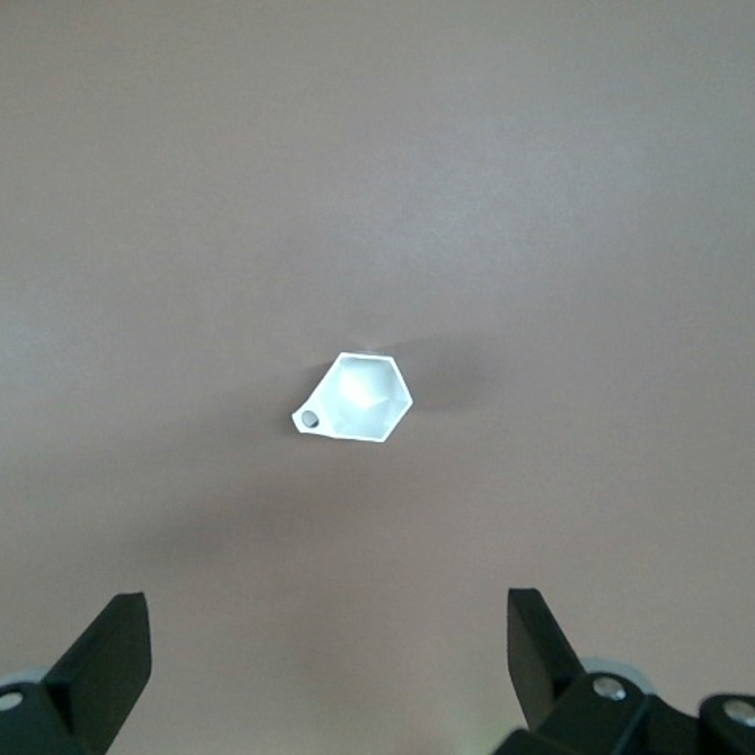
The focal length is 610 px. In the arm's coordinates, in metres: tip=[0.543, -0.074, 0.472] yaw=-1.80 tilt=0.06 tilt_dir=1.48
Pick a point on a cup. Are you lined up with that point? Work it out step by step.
Cup: pixel (362, 400)
Where the gripper would land: (379, 383)
Offset right in the image: about -0.017 m
Offset up in the image: about -0.016 m
Image right, in the arm's axes = (cos(yaw), sin(yaw)) = (cos(-1.80), sin(-1.80)) = (-0.227, -0.974)
Image up, in the arm's axes = (-sin(yaw), cos(yaw)) = (0.974, -0.227)
Move = offset right * image right + offset up * image up = -0.017 * (-0.227, -0.974) + (-0.016) * (0.974, -0.227) = (-0.012, 0.020) m
Target = tip + move = (0.543, -0.074) + (-0.012, 0.020) = (0.531, -0.054) m
Length of the move = sqrt((-0.012)^2 + 0.020^2) = 0.023 m
Lined up (within 0.02 m)? 0.023 >= 0.02, so no
